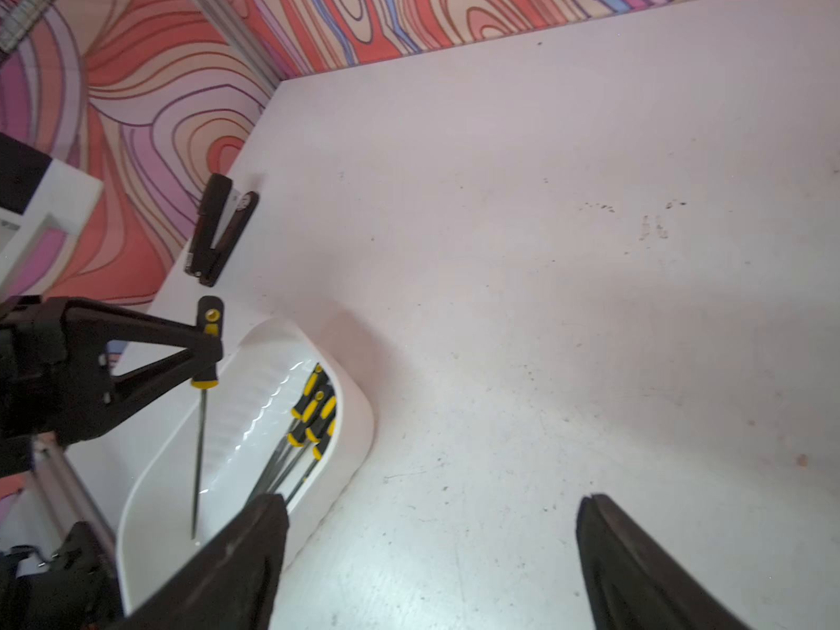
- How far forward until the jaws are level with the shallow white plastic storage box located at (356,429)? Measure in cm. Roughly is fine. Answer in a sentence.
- Ignoring sideways offset, the shallow white plastic storage box located at (356,429) is ahead of the fingertips along the gripper's pointing direction by 15 centimeters.
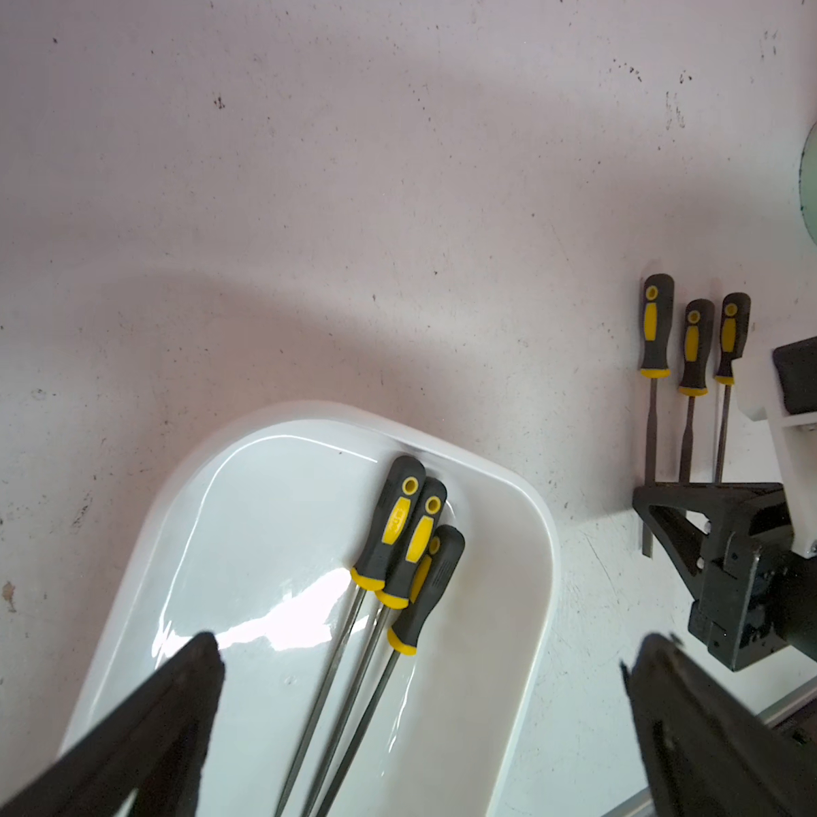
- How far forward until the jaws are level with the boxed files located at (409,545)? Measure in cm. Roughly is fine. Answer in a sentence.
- Ignoring sideways offset, the boxed files located at (409,545) is ahead of the fingertips along the gripper's pointing direction by 11 centimeters.
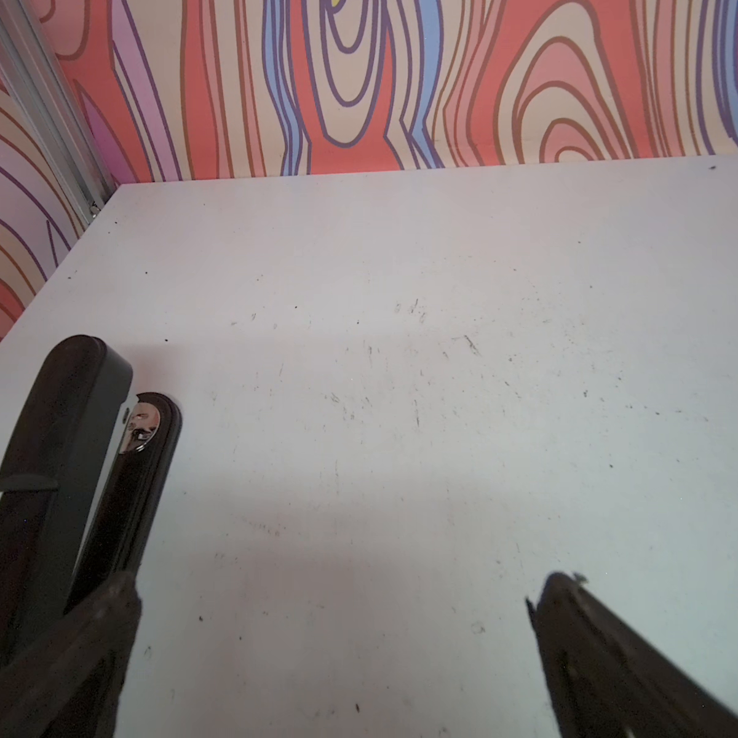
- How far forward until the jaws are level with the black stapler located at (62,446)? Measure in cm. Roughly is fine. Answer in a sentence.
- Ignoring sideways offset, the black stapler located at (62,446) is ahead of the fingertips along the gripper's pointing direction by 6 centimeters.
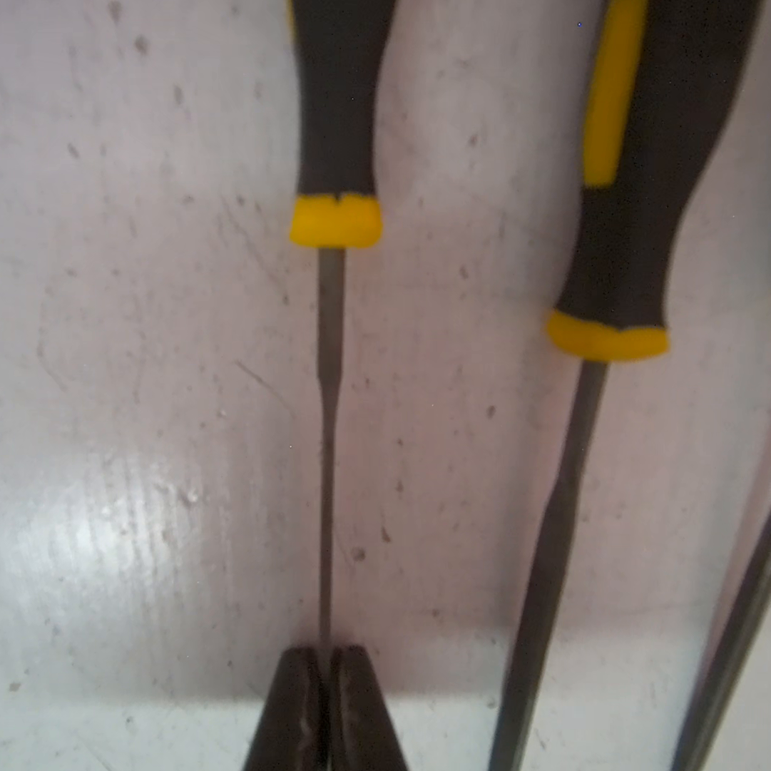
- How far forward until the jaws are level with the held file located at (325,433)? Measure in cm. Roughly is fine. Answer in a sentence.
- Ignoring sideways offset, the held file located at (325,433) is ahead of the fingertips along the gripper's pointing direction by 1 centimeter.
